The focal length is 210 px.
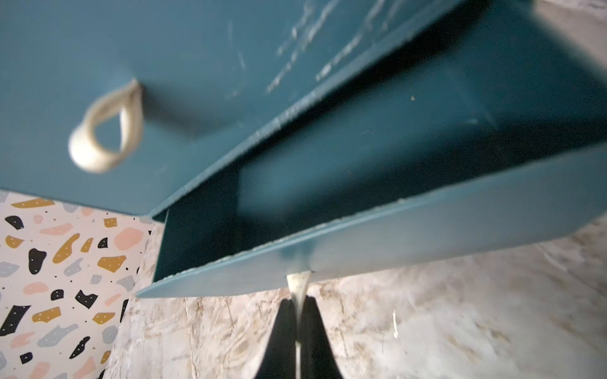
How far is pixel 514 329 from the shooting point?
0.414 feet

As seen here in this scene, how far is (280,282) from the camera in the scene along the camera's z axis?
0.384ft

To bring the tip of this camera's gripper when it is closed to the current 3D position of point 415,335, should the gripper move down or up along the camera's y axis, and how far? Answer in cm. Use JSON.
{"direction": "down", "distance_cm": 4.9}

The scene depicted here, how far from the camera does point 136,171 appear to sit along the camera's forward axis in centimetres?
9.3

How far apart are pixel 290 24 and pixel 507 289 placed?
18.3 centimetres

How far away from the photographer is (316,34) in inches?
2.05

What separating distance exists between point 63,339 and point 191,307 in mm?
421

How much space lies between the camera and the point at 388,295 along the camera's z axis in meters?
0.17

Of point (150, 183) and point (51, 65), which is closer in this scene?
point (51, 65)

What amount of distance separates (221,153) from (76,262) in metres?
0.69

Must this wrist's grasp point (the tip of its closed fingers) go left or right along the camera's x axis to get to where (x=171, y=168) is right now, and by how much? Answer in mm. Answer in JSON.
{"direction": "left", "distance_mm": 57}

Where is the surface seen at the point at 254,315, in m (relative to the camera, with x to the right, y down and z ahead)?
(-0.053, 0.142, 0.255)

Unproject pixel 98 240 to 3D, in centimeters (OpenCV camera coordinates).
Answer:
(-51.4, 12.6, 54.3)

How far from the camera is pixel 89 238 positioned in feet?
1.74

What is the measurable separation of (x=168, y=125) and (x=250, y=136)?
27 mm

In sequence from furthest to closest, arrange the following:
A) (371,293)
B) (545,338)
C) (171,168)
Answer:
1. (371,293)
2. (545,338)
3. (171,168)

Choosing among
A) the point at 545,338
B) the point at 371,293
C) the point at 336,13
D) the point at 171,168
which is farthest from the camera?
the point at 371,293

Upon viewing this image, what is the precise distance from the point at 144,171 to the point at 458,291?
201 mm

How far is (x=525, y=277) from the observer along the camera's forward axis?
0.13 metres

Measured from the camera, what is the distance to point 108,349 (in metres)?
0.54

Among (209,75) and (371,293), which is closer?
(209,75)

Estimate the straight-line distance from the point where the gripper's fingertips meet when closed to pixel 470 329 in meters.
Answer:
0.12

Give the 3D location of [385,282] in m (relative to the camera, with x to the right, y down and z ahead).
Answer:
(0.072, 0.073, 0.177)

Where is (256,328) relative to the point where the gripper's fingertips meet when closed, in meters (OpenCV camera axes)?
(-0.050, 0.102, 0.153)

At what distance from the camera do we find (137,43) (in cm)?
5.1

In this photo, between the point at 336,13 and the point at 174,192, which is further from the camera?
the point at 174,192

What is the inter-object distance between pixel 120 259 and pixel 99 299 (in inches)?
3.72
